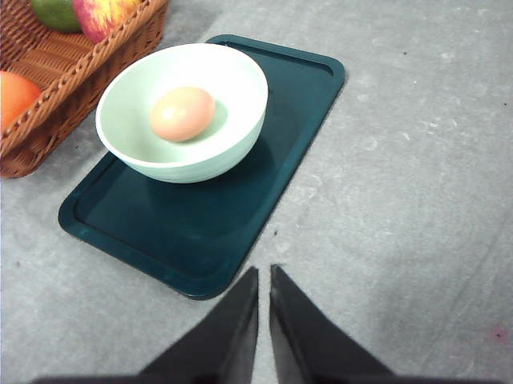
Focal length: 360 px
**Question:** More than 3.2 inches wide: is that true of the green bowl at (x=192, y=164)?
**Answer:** yes

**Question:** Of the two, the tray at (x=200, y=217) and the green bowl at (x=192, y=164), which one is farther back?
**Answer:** the tray

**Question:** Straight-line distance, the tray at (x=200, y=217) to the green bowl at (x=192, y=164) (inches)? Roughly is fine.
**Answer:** 2 inches

